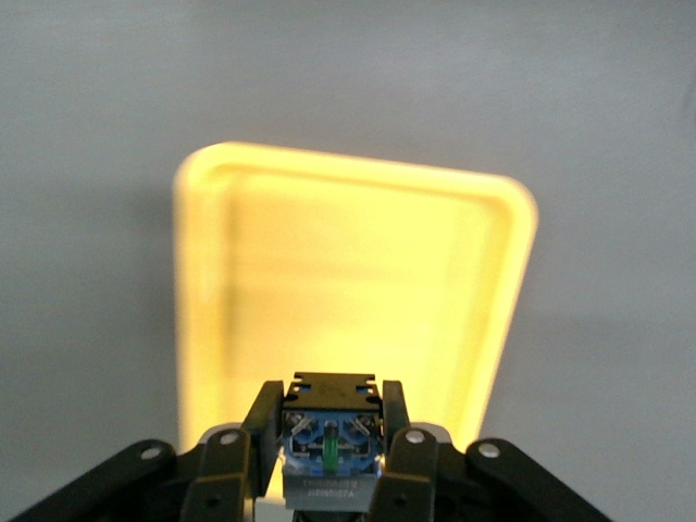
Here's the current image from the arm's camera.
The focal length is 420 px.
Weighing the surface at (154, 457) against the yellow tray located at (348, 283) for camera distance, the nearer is the surface at (154, 457).
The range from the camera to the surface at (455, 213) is 13.3 inches.
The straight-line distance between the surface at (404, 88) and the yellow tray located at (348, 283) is 6.3 inches.
